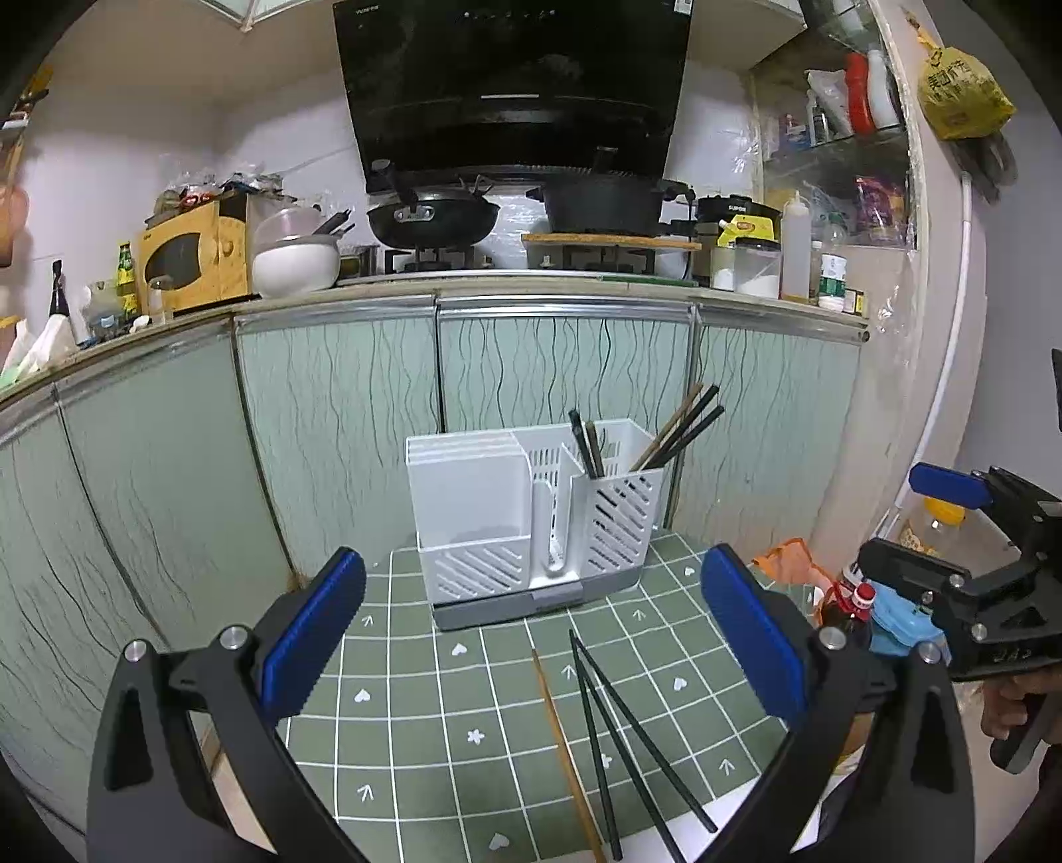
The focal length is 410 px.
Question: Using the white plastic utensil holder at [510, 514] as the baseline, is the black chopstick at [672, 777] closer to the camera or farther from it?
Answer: Closer.

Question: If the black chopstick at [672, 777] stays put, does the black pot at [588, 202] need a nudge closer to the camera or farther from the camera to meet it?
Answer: Closer.

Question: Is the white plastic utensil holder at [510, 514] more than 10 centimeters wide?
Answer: Yes.

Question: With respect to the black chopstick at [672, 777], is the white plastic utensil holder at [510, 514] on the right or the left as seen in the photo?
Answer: Left.

